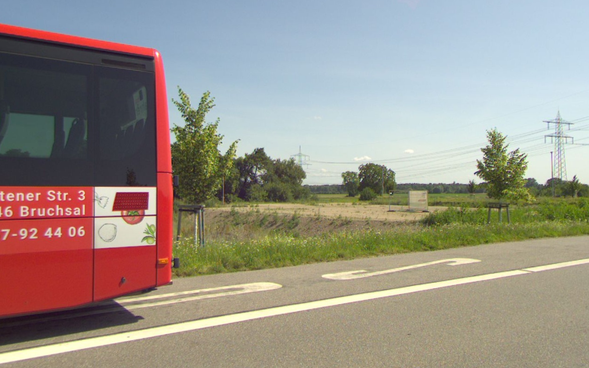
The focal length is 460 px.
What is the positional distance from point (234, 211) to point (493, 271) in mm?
37994

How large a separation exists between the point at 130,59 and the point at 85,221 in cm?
175

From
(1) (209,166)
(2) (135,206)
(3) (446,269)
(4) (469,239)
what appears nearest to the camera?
(2) (135,206)

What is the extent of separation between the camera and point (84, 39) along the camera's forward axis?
4.54 meters

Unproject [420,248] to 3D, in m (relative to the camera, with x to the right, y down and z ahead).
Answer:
(2.92, 1.43, 10.93)

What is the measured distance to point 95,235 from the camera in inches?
177

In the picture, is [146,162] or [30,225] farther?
[146,162]

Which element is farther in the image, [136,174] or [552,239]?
[552,239]

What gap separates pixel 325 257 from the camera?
9.38 metres

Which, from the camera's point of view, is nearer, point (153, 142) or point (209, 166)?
point (153, 142)

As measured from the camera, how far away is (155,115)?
4.89 m

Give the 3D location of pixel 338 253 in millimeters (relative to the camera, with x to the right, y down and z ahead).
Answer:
(961, 1491, 10341)

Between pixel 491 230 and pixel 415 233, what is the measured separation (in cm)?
325

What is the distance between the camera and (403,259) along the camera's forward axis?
9076 mm

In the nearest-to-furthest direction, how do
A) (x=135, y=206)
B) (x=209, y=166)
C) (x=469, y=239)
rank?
(x=135, y=206)
(x=209, y=166)
(x=469, y=239)

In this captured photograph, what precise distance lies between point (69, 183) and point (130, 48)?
1566mm

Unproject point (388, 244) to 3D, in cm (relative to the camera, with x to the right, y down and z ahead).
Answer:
(230, 143, 1152)

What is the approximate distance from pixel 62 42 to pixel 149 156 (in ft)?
4.47

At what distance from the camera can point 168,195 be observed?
196 inches

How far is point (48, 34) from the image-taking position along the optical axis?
4372 mm

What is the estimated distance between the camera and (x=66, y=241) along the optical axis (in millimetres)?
4327

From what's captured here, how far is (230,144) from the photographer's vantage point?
11085mm

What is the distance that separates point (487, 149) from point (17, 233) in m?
17.2
